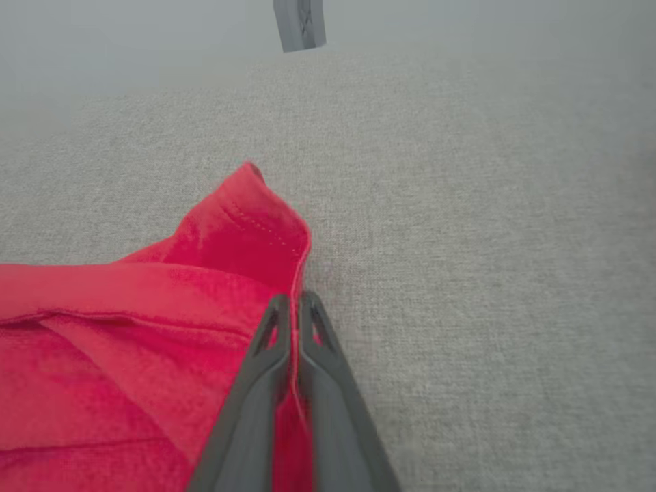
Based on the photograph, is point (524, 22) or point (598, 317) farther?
point (524, 22)

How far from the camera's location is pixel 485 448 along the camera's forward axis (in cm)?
10.0

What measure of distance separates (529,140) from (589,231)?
2.30 inches

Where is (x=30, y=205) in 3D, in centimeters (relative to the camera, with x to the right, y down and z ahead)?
(-18.1, -2.6, 18.6)

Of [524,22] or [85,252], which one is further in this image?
[524,22]

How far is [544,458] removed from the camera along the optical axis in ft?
0.321

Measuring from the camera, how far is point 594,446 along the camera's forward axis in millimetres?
99

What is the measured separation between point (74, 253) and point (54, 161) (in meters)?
0.105

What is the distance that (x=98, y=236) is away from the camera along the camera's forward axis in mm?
162

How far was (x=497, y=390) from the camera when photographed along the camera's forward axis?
10.9 cm

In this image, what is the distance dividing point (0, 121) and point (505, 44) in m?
0.429

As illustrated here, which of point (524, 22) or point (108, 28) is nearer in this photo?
point (524, 22)

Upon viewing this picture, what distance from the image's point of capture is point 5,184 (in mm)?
205

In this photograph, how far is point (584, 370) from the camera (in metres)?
0.111

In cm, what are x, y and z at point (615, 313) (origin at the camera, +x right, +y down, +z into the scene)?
(9.7, 2.3, 12.1)

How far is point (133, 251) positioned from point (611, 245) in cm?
20.0

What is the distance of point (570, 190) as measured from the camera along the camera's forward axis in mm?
155
